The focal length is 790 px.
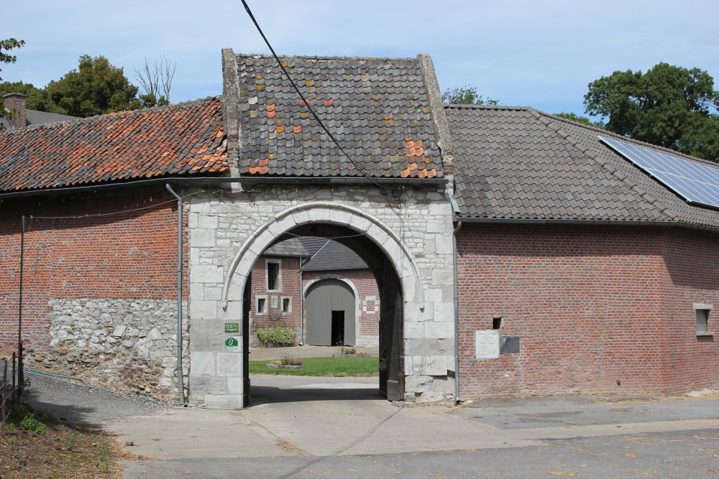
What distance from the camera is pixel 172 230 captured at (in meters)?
15.5

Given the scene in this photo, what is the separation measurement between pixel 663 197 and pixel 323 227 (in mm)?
7858

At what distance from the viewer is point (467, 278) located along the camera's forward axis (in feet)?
53.1

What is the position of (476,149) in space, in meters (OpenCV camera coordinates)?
(2.69, -2.07, 18.20)

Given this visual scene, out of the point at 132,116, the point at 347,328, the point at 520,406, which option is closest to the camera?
the point at 520,406

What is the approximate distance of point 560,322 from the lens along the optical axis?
653 inches

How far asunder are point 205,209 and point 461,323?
562 centimetres

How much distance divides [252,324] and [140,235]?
23155 millimetres

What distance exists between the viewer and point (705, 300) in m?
18.2

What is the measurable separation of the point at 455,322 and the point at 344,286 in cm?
2407

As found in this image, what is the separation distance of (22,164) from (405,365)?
971cm

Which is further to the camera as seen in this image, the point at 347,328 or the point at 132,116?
the point at 347,328

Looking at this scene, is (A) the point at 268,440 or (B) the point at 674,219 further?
(B) the point at 674,219

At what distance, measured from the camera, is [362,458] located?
10.5 metres

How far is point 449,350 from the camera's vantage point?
15.8 meters

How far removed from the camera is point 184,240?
1538 cm

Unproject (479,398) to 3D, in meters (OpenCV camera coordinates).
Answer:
(2.43, 3.24, 16.02)

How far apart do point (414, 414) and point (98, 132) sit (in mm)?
9846

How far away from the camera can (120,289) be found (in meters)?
15.9

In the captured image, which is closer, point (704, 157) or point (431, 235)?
point (431, 235)

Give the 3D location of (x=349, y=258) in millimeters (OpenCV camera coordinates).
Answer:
(-487, 975, 39656)

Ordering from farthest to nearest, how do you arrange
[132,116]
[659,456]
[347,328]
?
[347,328] > [132,116] > [659,456]

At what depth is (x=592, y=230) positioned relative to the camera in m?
16.9
